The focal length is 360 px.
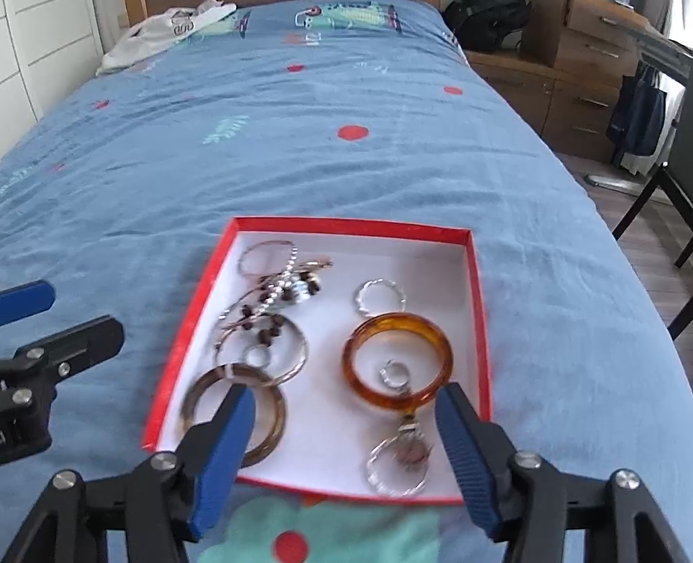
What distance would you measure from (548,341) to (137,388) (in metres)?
0.318

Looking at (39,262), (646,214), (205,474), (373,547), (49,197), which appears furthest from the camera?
(646,214)

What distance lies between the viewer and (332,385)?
243 mm

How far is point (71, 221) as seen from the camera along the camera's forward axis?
37.8 centimetres

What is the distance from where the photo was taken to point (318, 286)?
0.293 metres

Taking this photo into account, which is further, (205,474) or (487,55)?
(487,55)

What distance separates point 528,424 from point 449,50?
3.857 ft

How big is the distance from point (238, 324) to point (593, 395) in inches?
10.92

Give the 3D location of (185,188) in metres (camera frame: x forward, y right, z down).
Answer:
(0.401, -0.195, -0.114)

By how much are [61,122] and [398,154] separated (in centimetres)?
95.0

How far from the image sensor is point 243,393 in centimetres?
10.8

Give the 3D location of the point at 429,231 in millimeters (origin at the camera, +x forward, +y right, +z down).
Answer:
(287, 67, -41)

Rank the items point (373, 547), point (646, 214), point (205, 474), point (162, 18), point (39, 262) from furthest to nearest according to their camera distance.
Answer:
point (646, 214), point (162, 18), point (39, 262), point (373, 547), point (205, 474)

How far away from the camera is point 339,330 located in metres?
0.271

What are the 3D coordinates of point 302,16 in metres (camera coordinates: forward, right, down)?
(1.069, -0.159, -0.977)

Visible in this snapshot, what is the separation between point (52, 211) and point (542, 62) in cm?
179.5

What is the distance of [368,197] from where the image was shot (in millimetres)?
371

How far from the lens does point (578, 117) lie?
1310 mm

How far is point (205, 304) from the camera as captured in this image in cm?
26.5

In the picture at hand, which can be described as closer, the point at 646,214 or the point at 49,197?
the point at 49,197

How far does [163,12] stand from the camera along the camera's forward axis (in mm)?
1282

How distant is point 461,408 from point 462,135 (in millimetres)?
478

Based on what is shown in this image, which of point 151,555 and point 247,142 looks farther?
point 247,142
